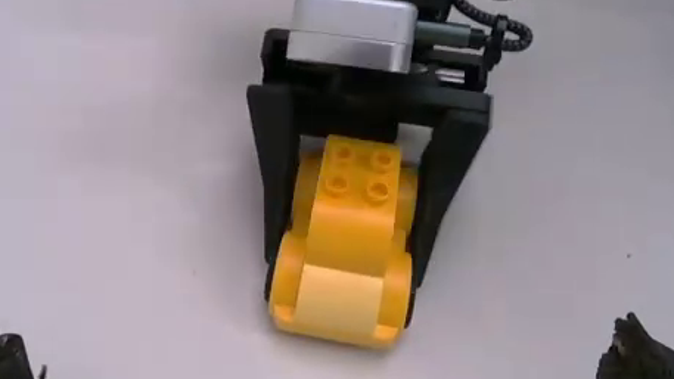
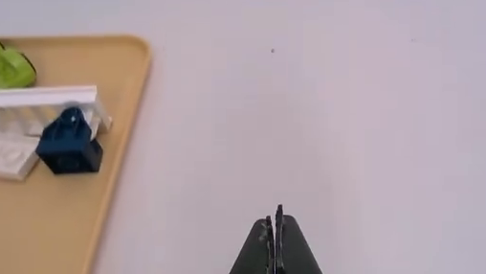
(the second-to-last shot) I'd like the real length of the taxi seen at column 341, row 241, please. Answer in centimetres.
8.6
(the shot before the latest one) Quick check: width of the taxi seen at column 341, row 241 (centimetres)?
5.0
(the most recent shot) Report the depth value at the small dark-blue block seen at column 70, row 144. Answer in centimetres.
25.0
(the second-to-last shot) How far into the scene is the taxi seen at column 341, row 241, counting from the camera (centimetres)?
23.0
